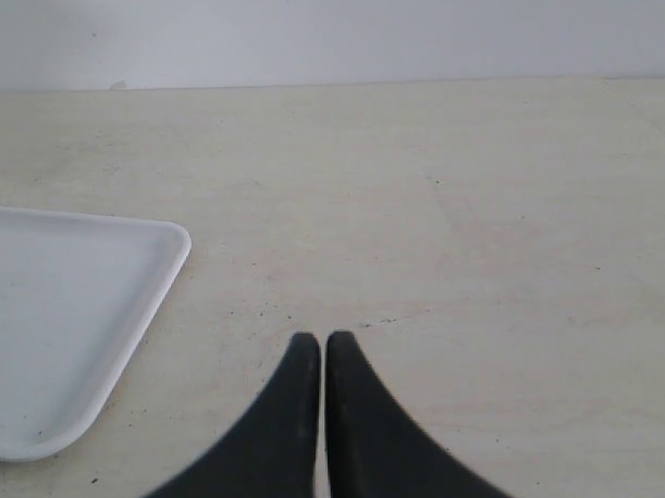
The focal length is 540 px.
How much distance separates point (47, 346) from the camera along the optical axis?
1.096 ft

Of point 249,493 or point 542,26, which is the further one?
point 542,26

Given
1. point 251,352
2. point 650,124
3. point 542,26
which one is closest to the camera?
point 251,352

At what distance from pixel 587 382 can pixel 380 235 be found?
0.567ft

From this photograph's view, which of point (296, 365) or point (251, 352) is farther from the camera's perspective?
point (251, 352)

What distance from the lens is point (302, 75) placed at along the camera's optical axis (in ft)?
2.10

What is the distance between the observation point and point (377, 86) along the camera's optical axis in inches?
25.25

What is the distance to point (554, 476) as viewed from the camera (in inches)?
10.65

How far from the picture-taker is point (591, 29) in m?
0.62

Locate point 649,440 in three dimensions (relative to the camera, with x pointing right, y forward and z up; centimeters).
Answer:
(16.3, 28.5, -9.9)

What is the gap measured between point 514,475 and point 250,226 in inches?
10.01

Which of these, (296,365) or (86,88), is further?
(86,88)

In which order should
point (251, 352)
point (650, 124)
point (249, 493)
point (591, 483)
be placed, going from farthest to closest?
point (650, 124), point (251, 352), point (591, 483), point (249, 493)

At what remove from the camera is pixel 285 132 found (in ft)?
1.81

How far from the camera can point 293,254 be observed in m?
0.40

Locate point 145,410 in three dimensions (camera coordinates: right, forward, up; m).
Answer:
(-0.103, 0.300, -0.088)

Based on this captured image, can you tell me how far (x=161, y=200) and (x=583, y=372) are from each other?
1.120 ft

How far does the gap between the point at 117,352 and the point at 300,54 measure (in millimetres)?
427

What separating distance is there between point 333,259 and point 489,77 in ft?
1.27

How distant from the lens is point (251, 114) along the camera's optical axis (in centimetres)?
58.5

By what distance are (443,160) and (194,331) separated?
0.28m

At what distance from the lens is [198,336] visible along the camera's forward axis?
1.115 feet

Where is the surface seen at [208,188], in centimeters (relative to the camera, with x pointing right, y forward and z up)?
(-10.9, 47.0, 5.3)
